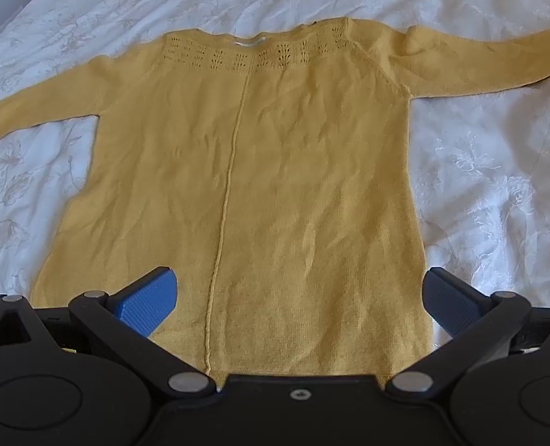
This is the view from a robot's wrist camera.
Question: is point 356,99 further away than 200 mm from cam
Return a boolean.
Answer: True

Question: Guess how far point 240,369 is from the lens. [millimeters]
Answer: 305 mm.

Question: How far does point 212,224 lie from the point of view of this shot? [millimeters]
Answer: 374 mm.

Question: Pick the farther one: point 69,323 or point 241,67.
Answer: Point 241,67.

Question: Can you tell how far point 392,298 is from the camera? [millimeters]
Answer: 305 mm.

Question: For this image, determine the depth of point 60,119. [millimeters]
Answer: 486 mm.

